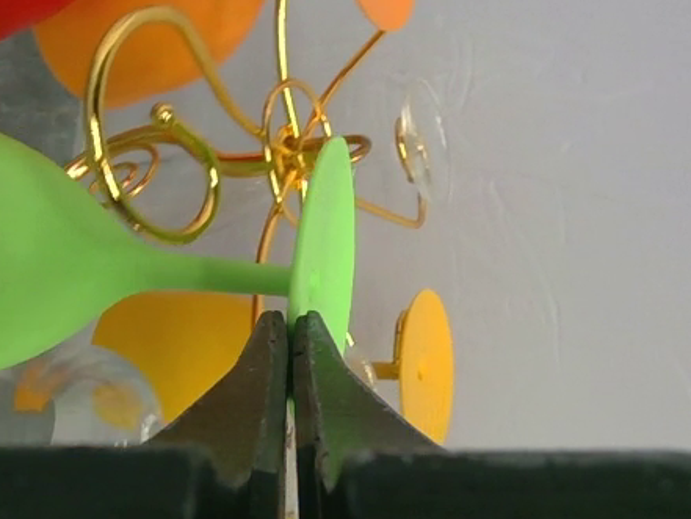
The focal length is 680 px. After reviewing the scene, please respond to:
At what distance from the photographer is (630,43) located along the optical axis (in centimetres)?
43.1

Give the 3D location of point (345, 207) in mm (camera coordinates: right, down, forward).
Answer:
(0, -13, 176)

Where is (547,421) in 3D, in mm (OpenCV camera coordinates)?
(116, 93, 401)

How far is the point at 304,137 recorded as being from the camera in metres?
0.257

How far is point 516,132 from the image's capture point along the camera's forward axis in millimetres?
450

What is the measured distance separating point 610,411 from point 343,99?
0.927 ft

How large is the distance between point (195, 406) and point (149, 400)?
0.184 m

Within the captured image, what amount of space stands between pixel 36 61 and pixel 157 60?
280mm

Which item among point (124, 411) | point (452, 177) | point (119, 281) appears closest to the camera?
point (119, 281)

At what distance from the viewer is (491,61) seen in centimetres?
46.8

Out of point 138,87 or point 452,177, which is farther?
point 452,177

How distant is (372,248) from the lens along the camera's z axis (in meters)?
0.474

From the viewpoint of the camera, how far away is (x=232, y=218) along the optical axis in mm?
532

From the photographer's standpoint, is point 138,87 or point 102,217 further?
point 138,87

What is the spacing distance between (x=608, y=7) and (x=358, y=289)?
0.803ft

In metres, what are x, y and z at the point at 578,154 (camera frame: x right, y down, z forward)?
(0.144, -0.065, 0.429)

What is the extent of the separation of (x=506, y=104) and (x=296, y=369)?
385 millimetres

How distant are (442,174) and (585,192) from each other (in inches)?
3.63

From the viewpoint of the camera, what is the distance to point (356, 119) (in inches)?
19.84

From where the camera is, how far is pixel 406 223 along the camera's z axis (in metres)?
0.461

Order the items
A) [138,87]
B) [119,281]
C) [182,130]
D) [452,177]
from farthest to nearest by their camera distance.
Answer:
[452,177]
[138,87]
[182,130]
[119,281]

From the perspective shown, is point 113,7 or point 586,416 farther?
point 586,416

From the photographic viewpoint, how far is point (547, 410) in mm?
402
